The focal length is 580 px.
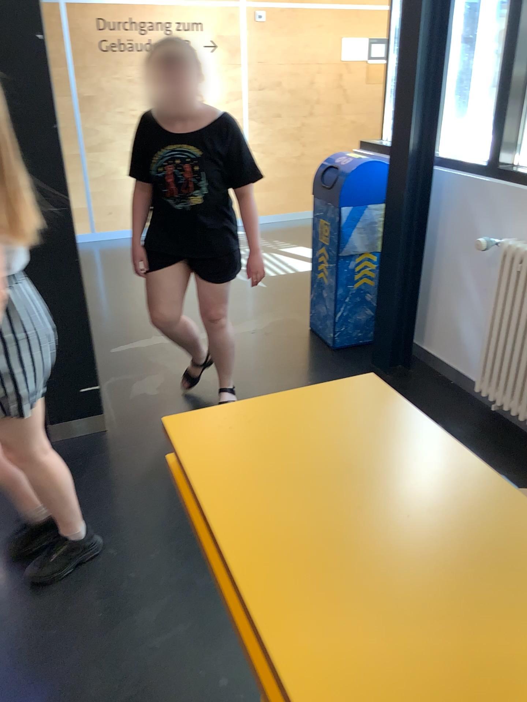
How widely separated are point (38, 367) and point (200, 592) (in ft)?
2.92

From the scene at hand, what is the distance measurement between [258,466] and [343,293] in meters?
2.46

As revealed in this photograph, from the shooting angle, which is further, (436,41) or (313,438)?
(436,41)

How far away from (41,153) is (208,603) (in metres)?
1.60

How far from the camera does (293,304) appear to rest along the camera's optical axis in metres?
4.17

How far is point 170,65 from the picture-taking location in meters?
2.22

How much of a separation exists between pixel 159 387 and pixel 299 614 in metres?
2.43

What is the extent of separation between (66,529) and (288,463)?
1269mm

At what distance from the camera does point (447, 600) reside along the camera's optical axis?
77 cm

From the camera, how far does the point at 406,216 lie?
2.89 metres

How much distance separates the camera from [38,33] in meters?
2.07

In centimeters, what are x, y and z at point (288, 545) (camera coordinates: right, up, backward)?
(4, -30, -87)

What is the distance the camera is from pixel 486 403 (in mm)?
2828

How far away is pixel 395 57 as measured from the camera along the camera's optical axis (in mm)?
2615

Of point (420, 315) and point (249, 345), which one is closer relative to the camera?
point (420, 315)

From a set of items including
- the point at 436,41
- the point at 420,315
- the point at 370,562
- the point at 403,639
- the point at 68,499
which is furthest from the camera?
the point at 420,315

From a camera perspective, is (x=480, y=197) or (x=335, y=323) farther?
(x=335, y=323)

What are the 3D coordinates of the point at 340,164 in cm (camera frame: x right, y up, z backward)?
(42, 97, -317)

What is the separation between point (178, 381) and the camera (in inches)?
123

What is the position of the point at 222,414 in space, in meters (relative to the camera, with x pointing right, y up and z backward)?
(-0.08, -0.14, -1.19)

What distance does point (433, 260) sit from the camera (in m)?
3.15

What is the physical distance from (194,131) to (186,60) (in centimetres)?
26

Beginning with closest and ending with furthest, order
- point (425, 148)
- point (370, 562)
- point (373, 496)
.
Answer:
point (370, 562)
point (373, 496)
point (425, 148)
